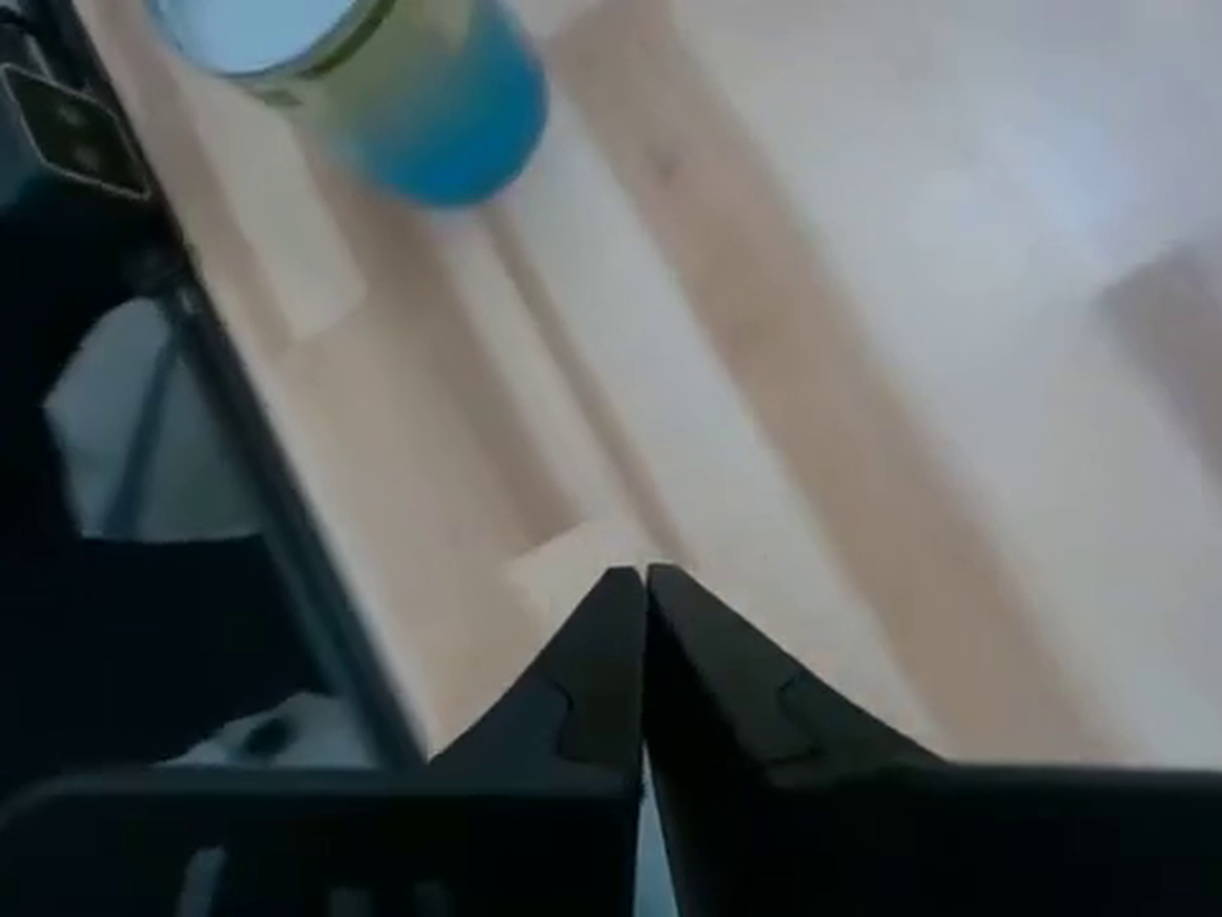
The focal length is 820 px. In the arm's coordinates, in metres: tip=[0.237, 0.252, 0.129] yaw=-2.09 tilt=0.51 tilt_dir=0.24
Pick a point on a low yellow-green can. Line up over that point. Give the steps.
Low yellow-green can: at (406, 77)
Spot straight below the gripper: (777, 527)
Error right in the image ≈ -0.080 m
Error up in the image ≈ 0.112 m
Image right, in the arm's axes = (cos(yaw), sin(yaw)) = (cos(-2.09), sin(-2.09)) = (-0.496, -0.868)
Image up, in the arm's axes = (-sin(yaw), cos(yaw)) = (0.868, -0.496)
Move = error right · image right + error up · image up = -0.080 · (-0.496, -0.868) + 0.112 · (0.868, -0.496) = (0.137, 0.014) m
New position = tip + move = (0.237, 0.252) + (0.137, 0.014) = (0.374, 0.266) m
Length of the move = √(0.137² + 0.014²) = 0.138 m
Lined up before the move (within 0.02 m)? 0.138 ≥ 0.02, so no
